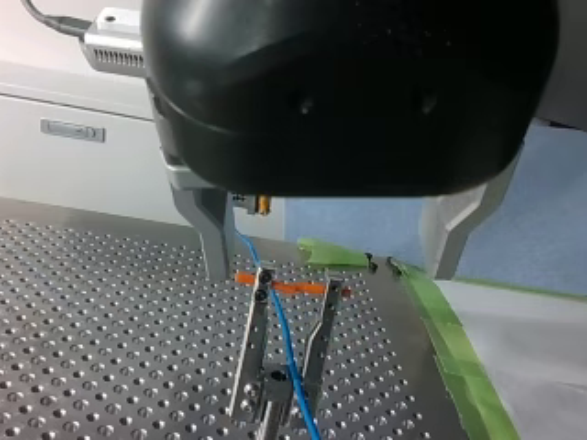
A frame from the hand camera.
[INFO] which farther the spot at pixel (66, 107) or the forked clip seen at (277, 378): spot at pixel (66, 107)
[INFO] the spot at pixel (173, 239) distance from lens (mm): 624
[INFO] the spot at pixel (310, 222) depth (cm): 81
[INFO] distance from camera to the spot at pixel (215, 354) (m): 0.43
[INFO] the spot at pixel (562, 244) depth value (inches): 32
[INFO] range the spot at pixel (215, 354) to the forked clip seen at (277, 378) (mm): 227
